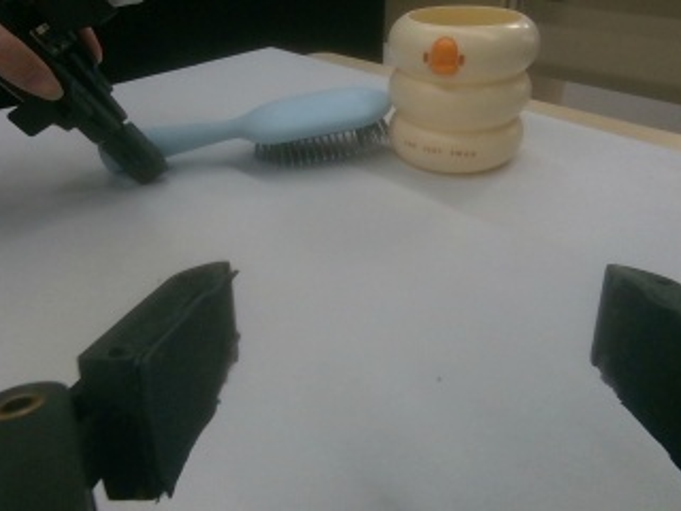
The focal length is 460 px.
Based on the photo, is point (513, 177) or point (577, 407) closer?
point (577, 407)

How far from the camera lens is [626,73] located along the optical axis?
1.466 metres

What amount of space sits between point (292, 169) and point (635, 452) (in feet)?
0.926

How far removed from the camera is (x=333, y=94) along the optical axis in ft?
1.191

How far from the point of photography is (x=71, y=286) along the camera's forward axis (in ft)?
0.852

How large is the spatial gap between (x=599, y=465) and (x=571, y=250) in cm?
13.4

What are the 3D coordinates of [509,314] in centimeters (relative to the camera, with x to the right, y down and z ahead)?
(8.2, 2.8, 21.8)

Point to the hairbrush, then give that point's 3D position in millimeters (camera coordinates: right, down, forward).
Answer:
(273, 118), at (-49, -103, 349)

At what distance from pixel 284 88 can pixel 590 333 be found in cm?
43.8

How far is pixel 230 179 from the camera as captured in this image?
0.353 metres

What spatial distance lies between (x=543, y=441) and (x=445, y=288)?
0.091 meters

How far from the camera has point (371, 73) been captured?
1.873 ft

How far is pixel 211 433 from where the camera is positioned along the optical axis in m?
0.178

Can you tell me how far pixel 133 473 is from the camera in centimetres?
6.9

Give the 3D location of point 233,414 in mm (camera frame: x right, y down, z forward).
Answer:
(-42, 62, 184)

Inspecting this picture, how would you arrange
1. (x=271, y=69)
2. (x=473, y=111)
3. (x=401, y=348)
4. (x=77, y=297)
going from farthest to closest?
(x=271, y=69) > (x=473, y=111) > (x=77, y=297) > (x=401, y=348)

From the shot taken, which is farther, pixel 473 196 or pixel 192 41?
pixel 192 41

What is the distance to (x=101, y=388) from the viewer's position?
0.213ft

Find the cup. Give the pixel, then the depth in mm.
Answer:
(464, 90), 297 mm
